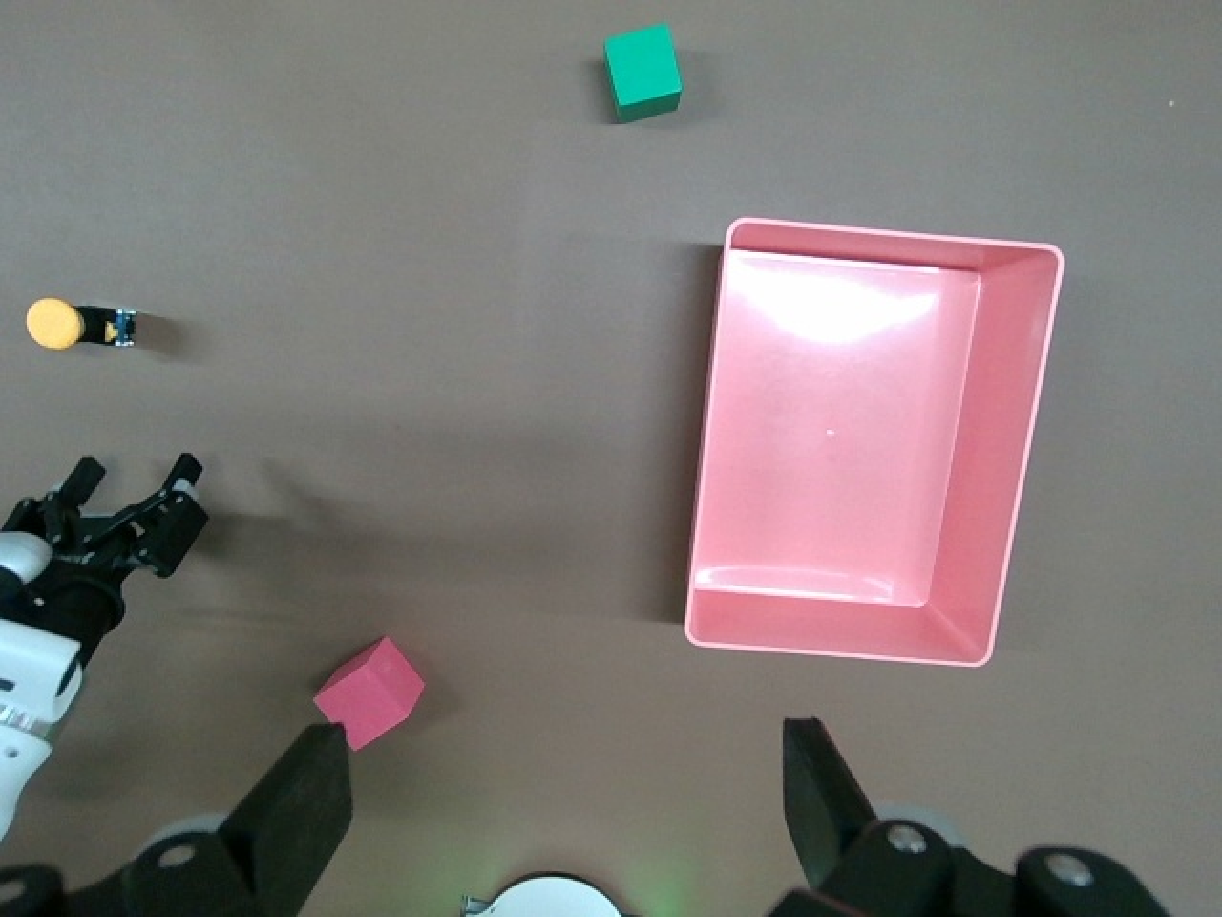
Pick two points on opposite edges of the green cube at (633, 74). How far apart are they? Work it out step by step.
Actual span ≈ 5.1 cm
Opposite edges: (609, 80), (676, 65)
Apparent span = √((676 − 609)² + (80 − 65)²) = 69 px
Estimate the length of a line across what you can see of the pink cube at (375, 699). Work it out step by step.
Actual span ≈ 6.8 cm
Opposite edges: (347, 664), (396, 725)
Apparent span = √((396 − 347)² + (725 − 664)²) = 78 px
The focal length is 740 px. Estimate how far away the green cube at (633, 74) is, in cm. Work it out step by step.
Distance from the camera = focal length × actual span ÷ apparent span = 740 × 5.1 ÷ 69 = 54.7 cm
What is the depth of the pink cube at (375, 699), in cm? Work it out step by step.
Distance from the camera = focal length × actual span ÷ apparent span = 740 × 6.8 ÷ 78 = 64.5 cm
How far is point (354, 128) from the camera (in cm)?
60.4
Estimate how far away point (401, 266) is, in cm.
62.4
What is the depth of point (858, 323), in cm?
62.5
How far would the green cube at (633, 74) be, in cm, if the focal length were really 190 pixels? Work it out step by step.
Distance from the camera = focal length × actual span ÷ apparent span = 190 × 5.1 ÷ 69 = 14.0 cm
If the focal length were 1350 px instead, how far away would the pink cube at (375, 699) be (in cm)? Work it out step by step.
Distance from the camera = focal length × actual span ÷ apparent span = 1350 × 6.8 ÷ 78 = 117.7 cm
